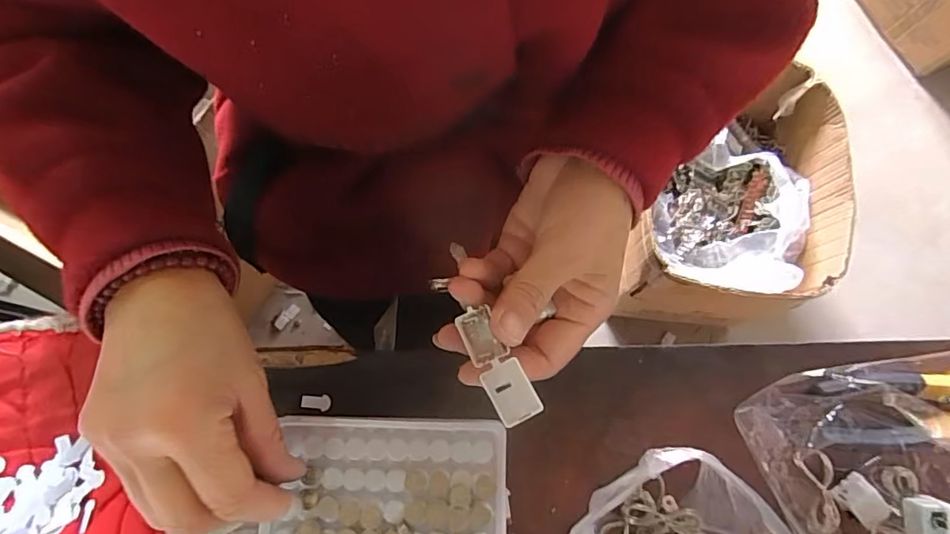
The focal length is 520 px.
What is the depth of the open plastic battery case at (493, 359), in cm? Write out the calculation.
Endpoints: (465, 310), (526, 421)
True size ≈ 6.0 cm
Size in the image = √((526 − 465)² + (421 − 310)²) = 127 px
Distance = focal length × true size ÷ size in the image = 520 × 6.0 ÷ 127 = 24.6 cm
